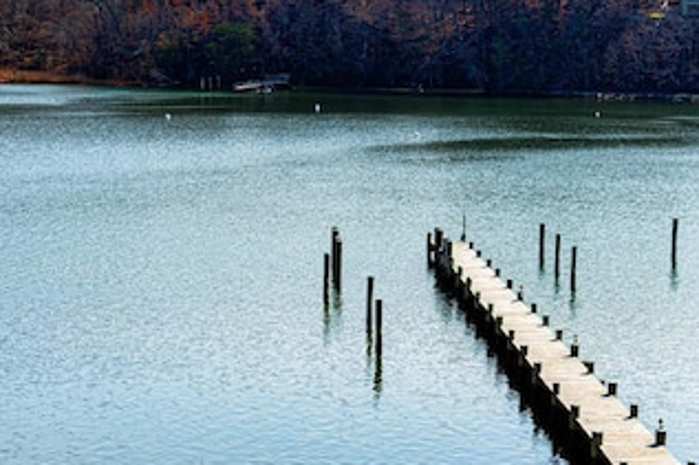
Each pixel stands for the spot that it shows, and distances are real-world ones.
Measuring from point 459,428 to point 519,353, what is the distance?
3601 mm

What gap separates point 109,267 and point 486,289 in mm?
11951

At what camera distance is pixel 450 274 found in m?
36.0

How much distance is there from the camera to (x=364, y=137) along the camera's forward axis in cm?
7761

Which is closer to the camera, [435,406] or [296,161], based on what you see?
[435,406]

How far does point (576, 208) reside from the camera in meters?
48.4

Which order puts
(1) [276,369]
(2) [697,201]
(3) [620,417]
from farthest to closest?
(2) [697,201], (1) [276,369], (3) [620,417]

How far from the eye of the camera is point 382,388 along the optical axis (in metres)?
26.0

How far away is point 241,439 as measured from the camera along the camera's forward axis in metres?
22.8

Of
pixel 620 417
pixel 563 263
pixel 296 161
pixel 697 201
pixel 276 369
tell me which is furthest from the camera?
pixel 296 161

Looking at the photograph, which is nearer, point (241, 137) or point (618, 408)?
point (618, 408)

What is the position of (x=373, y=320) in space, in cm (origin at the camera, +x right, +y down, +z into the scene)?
(63, 221, 3175)

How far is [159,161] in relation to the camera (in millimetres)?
64932

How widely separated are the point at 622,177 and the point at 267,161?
18.5 m

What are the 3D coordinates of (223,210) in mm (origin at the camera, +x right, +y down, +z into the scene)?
(-4798, -865, 48755)

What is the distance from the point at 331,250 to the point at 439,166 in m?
24.2

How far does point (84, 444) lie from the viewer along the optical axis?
2272 centimetres

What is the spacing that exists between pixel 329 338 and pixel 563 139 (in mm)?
47902

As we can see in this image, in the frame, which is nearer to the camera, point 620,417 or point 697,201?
point 620,417

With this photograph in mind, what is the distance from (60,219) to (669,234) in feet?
71.6

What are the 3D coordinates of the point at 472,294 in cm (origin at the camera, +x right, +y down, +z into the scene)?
(320, 160, 3236)

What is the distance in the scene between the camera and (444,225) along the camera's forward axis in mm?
44834

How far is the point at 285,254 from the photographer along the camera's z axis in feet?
131
